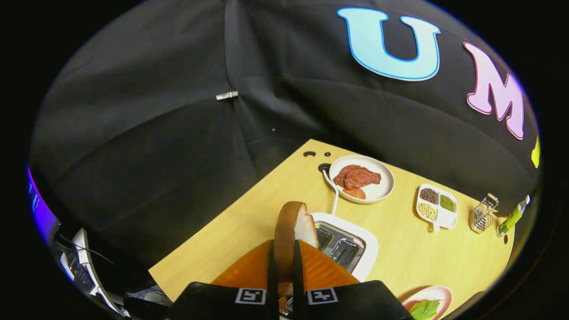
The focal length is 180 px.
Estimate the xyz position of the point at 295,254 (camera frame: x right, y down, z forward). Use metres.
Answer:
(0.008, 0.076, 0.108)

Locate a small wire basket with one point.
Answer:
[483,214]

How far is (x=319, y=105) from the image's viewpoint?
2.155 ft

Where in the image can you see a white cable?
(335, 205)

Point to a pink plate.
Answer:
[438,292]

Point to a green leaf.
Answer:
(425, 311)

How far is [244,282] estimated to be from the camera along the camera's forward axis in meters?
0.072

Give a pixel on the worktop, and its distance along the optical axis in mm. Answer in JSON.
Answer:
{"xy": [411, 248], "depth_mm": 279}

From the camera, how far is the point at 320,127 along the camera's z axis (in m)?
0.725

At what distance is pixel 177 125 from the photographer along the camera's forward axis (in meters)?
0.576

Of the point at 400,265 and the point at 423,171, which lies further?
the point at 423,171

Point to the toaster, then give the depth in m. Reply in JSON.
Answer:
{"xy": [349, 248], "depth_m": 0.174}

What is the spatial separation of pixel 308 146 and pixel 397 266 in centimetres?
57.0

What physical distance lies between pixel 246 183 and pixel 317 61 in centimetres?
79.5

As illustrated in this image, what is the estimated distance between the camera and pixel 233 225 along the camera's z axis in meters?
0.403

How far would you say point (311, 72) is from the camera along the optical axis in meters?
0.580

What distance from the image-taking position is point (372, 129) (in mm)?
576

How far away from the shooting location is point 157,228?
1.866ft

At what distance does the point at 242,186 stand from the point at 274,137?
1.189 ft

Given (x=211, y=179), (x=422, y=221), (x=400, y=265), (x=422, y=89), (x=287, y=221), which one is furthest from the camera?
(x=211, y=179)

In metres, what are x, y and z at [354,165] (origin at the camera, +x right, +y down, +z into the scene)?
(0.226, 0.016, 0.540)

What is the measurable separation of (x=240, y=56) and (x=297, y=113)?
0.410 m

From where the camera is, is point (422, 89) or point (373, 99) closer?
point (422, 89)
